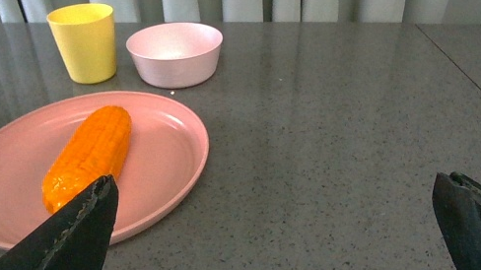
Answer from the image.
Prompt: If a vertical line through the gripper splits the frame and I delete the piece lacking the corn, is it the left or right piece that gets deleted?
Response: Right

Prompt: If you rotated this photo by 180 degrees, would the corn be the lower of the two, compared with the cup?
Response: No

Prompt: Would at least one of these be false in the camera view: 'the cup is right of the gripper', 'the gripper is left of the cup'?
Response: Yes

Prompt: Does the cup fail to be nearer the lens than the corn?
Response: Yes

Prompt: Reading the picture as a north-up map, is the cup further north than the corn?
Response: Yes

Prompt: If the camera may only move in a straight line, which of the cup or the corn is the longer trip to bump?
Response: The cup

